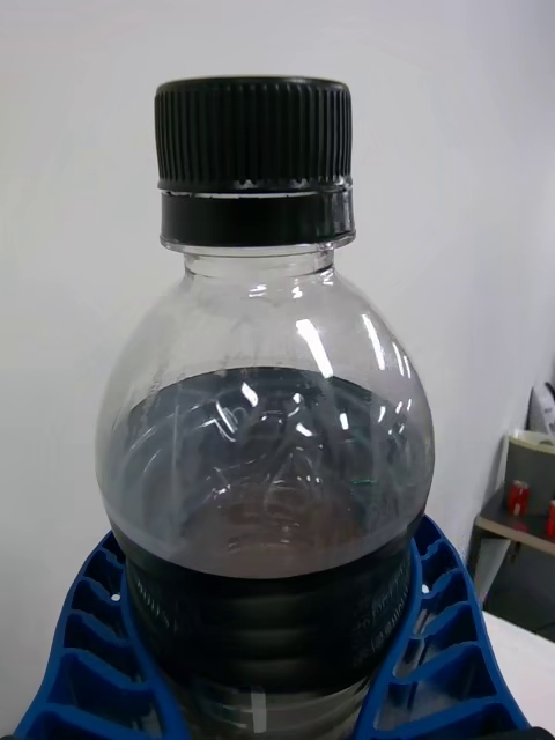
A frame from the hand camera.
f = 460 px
As for the point at (414, 293) and the point at (415, 37), the farther away is the point at (414, 293).
A straight line from the point at (36, 265) to the point at (415, 37) would be 42.3 centimeters long.
The distance from the camera to the point at (64, 243) comes out to 22.4 centimeters.
